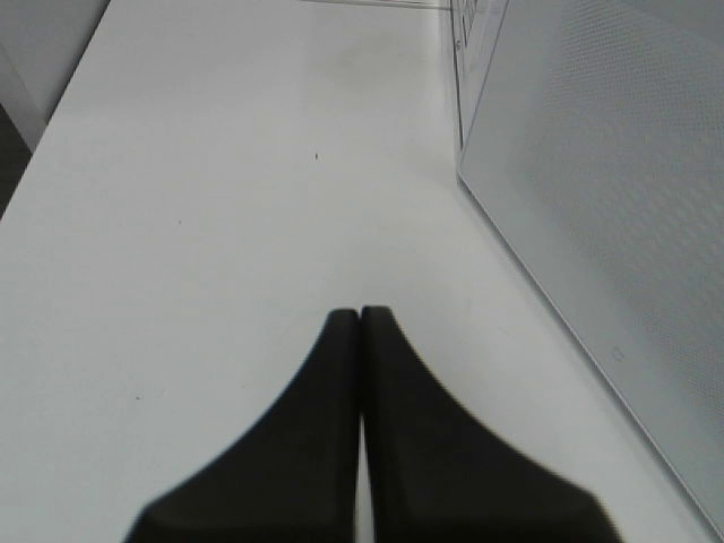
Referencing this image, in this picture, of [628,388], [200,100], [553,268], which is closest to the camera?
[628,388]

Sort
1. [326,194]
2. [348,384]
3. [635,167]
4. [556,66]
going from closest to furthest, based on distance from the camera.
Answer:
[348,384] < [635,167] < [556,66] < [326,194]

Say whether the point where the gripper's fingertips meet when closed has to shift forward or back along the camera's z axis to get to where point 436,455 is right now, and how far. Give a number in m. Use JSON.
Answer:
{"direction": "back", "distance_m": 0.054}

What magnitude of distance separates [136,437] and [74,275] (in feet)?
0.431

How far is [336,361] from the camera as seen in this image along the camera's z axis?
0.310 feet

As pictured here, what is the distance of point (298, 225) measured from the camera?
1.412 ft

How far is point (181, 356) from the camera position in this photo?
36.4 cm

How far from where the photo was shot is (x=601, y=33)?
10.90 inches

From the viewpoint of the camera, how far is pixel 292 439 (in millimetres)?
72

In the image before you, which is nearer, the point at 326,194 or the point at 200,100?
the point at 326,194

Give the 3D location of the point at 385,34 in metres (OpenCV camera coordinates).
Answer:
(0.026, -0.219, 0.578)

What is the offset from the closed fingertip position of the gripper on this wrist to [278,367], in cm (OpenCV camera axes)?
(-5.3, 4.6, 24.2)

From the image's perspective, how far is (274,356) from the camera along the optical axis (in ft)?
1.203

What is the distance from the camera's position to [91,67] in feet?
1.732

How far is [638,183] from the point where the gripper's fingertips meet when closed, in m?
0.225

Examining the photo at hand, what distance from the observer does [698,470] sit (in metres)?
0.313

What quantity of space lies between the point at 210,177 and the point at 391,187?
0.148 m

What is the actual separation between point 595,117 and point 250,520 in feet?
0.966

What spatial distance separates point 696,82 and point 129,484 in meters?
0.349

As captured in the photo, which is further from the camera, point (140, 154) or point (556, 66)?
point (140, 154)

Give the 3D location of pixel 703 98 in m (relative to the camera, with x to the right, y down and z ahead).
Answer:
(0.144, -0.062, 0.237)

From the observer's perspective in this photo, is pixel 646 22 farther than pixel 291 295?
No

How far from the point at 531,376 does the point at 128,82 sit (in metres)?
0.430

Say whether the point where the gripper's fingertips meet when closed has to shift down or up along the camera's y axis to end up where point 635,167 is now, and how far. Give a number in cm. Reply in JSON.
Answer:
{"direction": "up", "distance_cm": 7.1}

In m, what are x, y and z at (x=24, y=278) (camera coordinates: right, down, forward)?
(-0.234, 0.022, 0.394)

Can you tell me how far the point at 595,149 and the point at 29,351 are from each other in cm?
36.5

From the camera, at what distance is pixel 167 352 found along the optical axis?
14.40 inches
